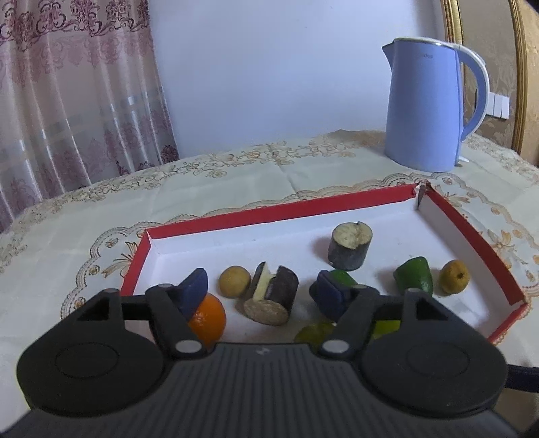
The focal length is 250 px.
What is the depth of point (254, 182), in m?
0.378
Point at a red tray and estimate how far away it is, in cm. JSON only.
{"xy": [269, 210], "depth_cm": 24.8}
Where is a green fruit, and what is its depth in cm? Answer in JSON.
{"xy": [414, 279], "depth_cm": 15.9}
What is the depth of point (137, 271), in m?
0.205
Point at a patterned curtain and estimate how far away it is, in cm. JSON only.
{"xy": [67, 94], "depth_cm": 58.3}
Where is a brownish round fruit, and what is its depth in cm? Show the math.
Pixel: (234, 281)
Endpoints: (221, 295), (245, 268)
Apparent size = sqrt((245 - 221)^2 + (295 - 268)^2) = 36 px
True size: about 2.9 cm
Distance = focal length * true size / apparent size = 250 * 2.9 / 36 = 20.1 cm
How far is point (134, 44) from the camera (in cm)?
84.4
